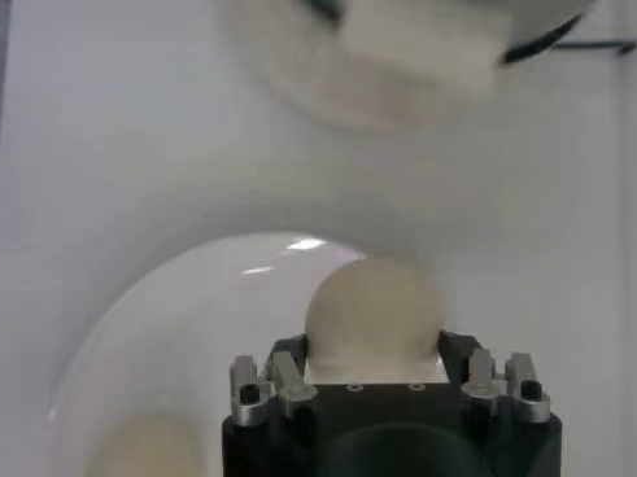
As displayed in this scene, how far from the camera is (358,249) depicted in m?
0.38

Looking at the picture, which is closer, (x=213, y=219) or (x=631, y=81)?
(x=213, y=219)

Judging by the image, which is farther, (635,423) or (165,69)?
(635,423)

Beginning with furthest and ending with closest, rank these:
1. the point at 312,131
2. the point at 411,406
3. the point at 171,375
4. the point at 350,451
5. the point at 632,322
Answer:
the point at 632,322 > the point at 312,131 > the point at 171,375 > the point at 411,406 > the point at 350,451

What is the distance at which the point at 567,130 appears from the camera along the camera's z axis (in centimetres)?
43.4

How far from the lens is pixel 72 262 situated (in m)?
0.34

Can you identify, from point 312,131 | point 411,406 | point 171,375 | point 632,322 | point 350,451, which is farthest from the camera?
point 632,322

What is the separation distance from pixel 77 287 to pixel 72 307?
16 mm

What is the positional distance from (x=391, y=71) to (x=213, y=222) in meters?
0.21

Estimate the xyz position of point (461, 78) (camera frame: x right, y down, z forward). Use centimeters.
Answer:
(7.0, -7.8, 20.4)

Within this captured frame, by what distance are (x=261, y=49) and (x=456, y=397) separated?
0.33 meters

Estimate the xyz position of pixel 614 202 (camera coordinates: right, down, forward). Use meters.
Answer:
(0.322, -0.039, 0.439)

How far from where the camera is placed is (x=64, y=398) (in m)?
0.31

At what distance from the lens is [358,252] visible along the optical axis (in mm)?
361

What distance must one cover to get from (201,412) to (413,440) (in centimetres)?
25.6

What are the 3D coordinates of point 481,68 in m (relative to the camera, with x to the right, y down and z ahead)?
(0.080, -0.084, 0.205)

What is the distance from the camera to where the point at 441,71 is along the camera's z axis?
7.96 inches

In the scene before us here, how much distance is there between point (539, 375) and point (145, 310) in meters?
0.37

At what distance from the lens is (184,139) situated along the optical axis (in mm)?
364

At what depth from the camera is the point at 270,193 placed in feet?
1.22

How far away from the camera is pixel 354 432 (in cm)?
13.4

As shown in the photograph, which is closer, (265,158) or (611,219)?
(265,158)

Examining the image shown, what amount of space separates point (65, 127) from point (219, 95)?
0.12 metres
